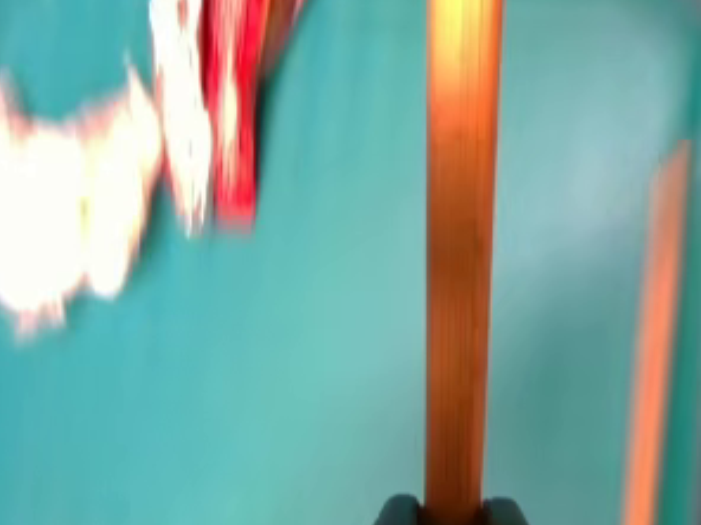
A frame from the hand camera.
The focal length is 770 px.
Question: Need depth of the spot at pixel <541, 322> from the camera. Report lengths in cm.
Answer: That's 27.6 centimeters.

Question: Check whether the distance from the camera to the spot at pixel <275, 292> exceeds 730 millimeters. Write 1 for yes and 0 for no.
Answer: 0

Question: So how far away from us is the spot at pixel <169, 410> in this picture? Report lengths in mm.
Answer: The camera is 315 millimeters from the spot at pixel <169, 410>.

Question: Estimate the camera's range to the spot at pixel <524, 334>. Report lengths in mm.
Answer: That's 278 millimeters.

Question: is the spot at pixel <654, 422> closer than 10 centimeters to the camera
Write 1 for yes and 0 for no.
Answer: 0

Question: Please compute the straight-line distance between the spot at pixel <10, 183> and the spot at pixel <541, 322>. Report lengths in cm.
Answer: roughly 20.5 centimeters

